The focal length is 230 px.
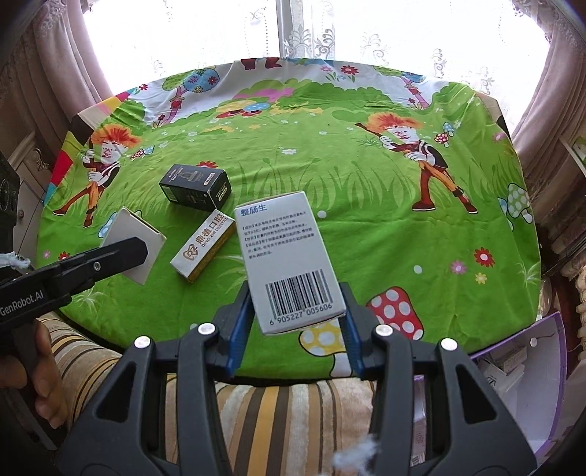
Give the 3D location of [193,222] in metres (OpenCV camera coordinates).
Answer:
(-0.124, -0.007, 0.253)

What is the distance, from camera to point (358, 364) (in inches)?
2.60

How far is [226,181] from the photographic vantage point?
10.04 inches

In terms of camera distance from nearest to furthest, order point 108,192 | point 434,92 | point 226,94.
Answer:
point 108,192, point 434,92, point 226,94

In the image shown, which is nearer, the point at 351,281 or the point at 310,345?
the point at 310,345

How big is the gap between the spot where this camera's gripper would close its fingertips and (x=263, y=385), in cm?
10.8

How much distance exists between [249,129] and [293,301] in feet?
1.148

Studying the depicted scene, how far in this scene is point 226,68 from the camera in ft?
1.527

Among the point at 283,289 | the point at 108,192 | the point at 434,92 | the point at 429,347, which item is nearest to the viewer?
the point at 429,347

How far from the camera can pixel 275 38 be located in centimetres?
48.1

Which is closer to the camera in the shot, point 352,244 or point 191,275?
point 191,275

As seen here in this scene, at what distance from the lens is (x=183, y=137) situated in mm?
371

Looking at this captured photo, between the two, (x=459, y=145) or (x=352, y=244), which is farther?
(x=459, y=145)

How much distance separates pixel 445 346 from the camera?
0.061m

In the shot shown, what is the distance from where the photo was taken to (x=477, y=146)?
283mm

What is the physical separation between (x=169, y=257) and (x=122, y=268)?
0.407 feet

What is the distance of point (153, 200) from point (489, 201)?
494 mm

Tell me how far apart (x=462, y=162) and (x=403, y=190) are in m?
0.158

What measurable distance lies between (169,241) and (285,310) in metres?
0.209

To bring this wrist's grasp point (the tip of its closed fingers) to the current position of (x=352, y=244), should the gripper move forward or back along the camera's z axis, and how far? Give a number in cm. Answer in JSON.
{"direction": "forward", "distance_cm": 10.0}

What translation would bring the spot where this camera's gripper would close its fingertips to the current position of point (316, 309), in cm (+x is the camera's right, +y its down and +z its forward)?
(0.7, -0.2, -3.7)

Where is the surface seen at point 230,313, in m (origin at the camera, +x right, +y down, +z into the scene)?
(-0.028, 0.037, 0.088)

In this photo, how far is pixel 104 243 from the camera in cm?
10.9

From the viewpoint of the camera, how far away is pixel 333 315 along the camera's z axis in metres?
0.091

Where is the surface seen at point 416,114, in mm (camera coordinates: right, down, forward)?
(260, -245, 394)

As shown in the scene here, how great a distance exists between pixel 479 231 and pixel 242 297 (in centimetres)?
30.1

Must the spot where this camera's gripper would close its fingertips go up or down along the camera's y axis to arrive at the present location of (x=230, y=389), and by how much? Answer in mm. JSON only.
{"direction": "down", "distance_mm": 85}
